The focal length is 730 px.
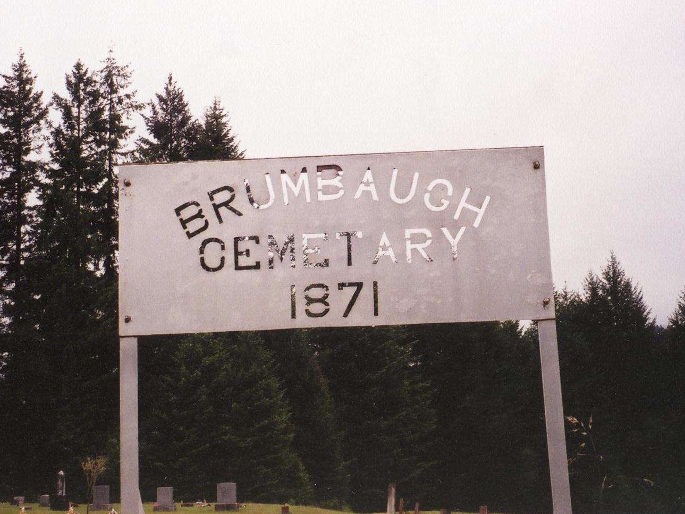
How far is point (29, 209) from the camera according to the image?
138 feet

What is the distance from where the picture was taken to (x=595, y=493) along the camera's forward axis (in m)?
38.7

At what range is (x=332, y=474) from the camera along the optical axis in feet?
136

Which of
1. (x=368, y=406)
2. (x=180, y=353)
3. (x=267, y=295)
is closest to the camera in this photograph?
(x=267, y=295)

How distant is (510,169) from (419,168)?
505 mm

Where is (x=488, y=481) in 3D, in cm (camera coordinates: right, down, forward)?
(919, 1416, 4620)

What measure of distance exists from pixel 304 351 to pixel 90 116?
19.2 m

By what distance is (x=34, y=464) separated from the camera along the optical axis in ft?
116

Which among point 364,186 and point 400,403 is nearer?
point 364,186

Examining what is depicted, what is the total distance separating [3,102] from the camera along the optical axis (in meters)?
42.6

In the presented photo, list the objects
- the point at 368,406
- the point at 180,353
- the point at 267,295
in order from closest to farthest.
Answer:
1. the point at 267,295
2. the point at 180,353
3. the point at 368,406

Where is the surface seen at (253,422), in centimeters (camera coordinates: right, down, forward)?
(-470, 870, 3830)

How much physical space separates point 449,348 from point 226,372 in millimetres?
17162

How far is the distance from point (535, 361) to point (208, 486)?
2095 centimetres

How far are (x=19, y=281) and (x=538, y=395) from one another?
32.2 meters

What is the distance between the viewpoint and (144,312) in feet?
12.9

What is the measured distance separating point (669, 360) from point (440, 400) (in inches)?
651

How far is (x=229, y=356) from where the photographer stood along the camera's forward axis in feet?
129

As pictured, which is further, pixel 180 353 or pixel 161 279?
pixel 180 353

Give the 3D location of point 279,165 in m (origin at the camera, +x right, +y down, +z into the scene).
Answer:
(-0.35, -0.51, 4.00)

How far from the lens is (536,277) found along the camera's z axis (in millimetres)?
3912

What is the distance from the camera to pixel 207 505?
81.0ft
